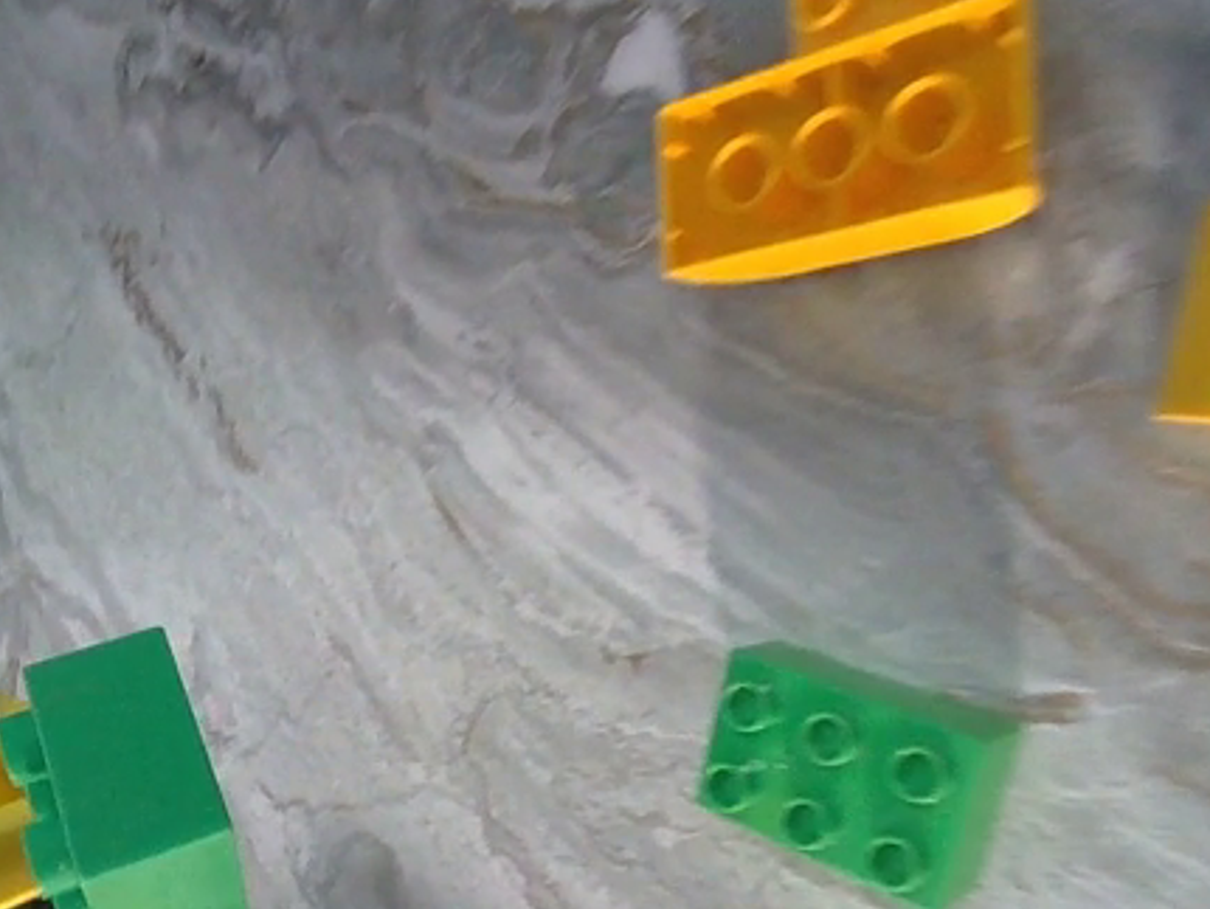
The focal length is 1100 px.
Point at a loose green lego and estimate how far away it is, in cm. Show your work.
Position in the image: (856, 772)
Edges: (709, 736), (997, 816)
Apparent span = √((997 − 709)² + (816 − 736)²) = 299 px
Actual span ≈ 5.0 cm
Distance from the camera = focal length × actual span ÷ apparent span = 1100 × 5.0 ÷ 299 = 18.4 cm
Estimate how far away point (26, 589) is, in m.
0.449
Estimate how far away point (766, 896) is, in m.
0.222
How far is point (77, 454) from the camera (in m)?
0.412
